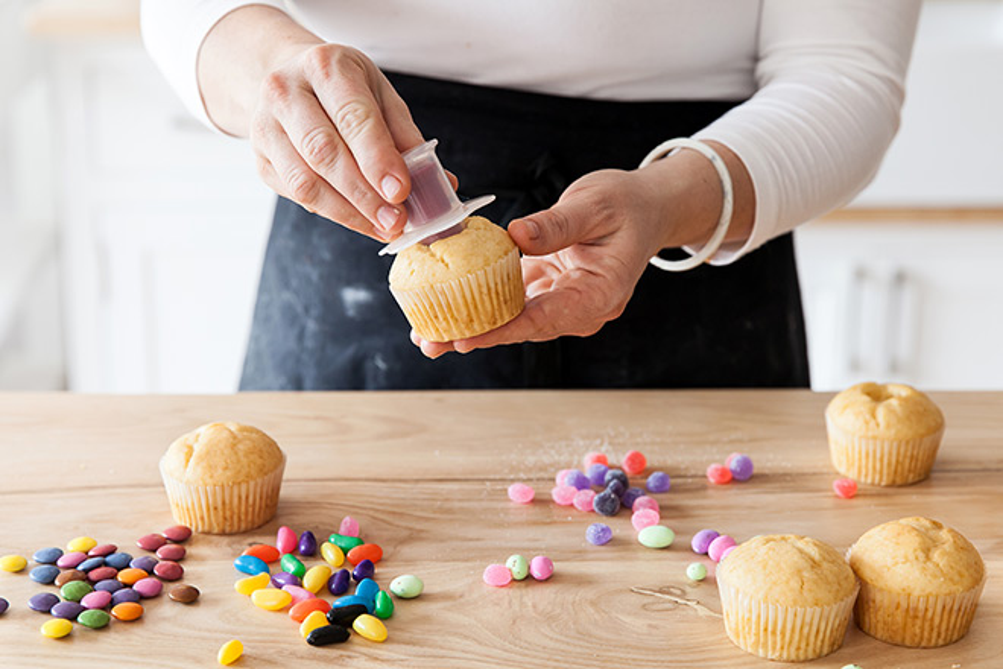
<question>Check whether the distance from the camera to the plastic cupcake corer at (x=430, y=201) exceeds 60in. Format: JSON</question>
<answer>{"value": false}</answer>
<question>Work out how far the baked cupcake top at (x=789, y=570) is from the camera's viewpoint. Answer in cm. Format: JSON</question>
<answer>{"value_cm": 84}</answer>
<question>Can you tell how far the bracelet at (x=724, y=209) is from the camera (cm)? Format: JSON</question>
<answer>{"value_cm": 101}</answer>
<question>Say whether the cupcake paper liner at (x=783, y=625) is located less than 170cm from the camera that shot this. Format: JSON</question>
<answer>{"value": true}</answer>
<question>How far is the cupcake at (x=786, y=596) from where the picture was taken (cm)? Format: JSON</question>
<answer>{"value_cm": 83}</answer>
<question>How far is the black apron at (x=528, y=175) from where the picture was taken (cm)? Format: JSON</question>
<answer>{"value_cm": 112}</answer>
